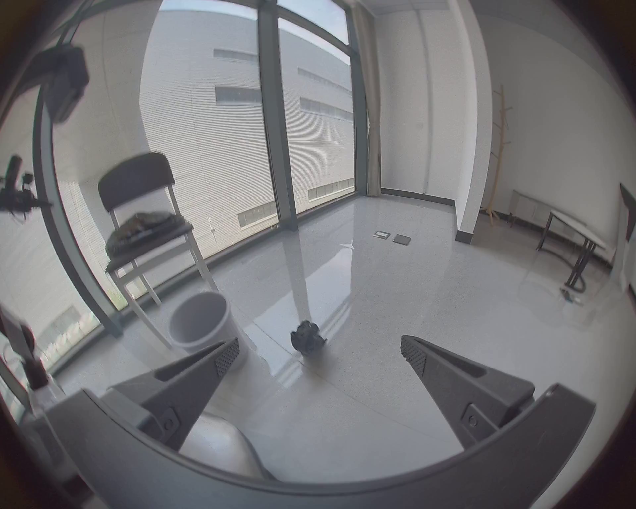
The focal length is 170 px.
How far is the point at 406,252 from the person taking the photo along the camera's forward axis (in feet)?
3.585

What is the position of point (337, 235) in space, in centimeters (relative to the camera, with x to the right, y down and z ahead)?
(16.3, -15.7, 138.2)

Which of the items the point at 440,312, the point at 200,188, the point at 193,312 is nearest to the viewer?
the point at 193,312

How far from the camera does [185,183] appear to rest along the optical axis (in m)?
0.862

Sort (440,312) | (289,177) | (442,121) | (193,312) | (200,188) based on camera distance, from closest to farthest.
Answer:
(193,312)
(440,312)
(200,188)
(289,177)
(442,121)

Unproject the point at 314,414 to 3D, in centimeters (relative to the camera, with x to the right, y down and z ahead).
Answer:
(-0.8, 47.4, 39.9)

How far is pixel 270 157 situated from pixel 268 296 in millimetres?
1084

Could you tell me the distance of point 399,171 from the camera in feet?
7.392

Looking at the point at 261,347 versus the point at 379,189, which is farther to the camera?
the point at 379,189

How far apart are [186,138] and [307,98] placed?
120.6 centimetres

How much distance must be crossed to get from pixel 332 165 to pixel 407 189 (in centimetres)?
123.8

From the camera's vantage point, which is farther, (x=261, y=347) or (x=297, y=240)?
(x=297, y=240)

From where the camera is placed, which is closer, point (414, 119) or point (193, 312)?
point (193, 312)

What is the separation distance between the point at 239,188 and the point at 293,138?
0.702m

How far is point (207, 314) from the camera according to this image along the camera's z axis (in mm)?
562

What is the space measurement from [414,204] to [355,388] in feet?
7.431

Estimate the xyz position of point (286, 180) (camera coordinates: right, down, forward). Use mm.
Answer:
(-246, -588, 1278)

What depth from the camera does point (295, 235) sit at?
1441 millimetres

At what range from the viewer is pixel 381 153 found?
89.01 inches

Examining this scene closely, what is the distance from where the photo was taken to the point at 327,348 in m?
0.594

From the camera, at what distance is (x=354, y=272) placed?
96.9 centimetres

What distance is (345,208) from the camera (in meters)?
1.988

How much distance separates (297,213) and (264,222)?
39.3cm
